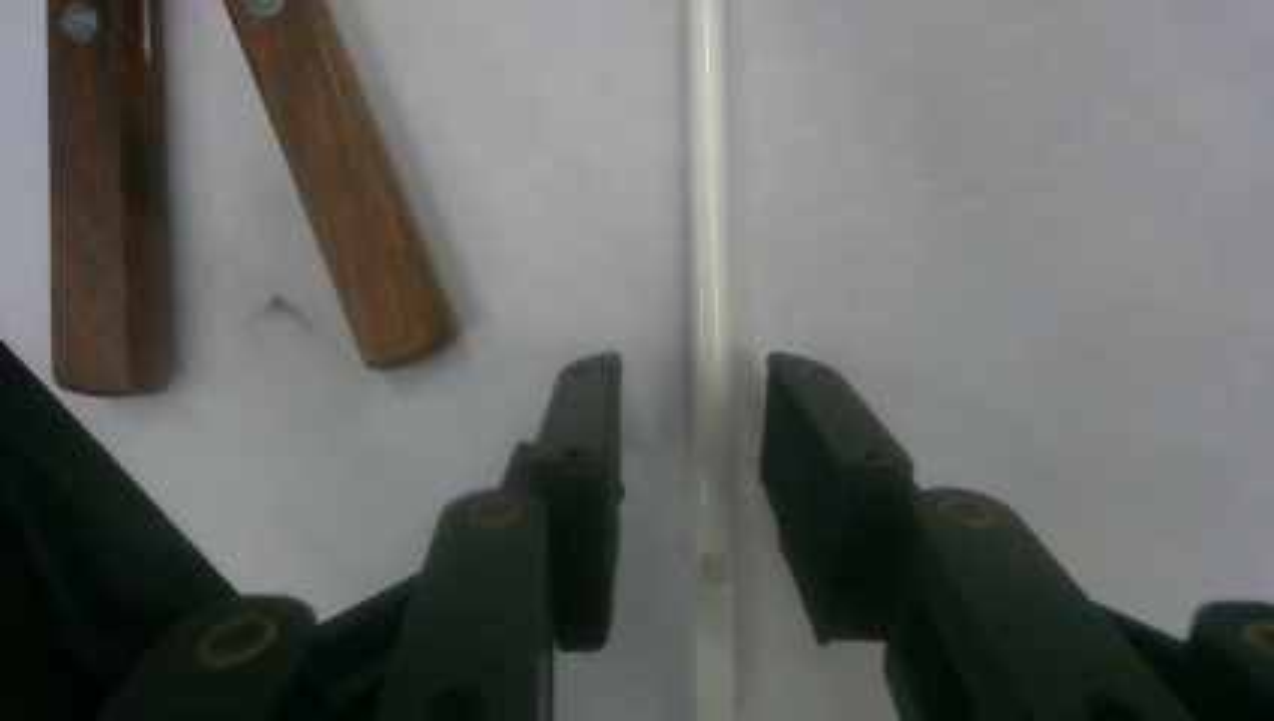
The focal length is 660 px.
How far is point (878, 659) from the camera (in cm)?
12.1
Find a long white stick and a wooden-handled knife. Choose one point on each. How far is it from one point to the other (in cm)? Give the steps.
Long white stick: at (710, 247), depth ≈ 11.3 cm
Wooden-handled knife: at (338, 160), depth ≈ 10.5 cm
Difference in the image plane ≈ 6.2 cm
Depth difference = 11.3 - 10.5 = 0.8 cm
Total distance = √(difference in the image plane² + depth difference²) = √(6.2² + 0.8²) = 6.3 cm
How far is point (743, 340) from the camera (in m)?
0.116
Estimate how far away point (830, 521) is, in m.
0.070
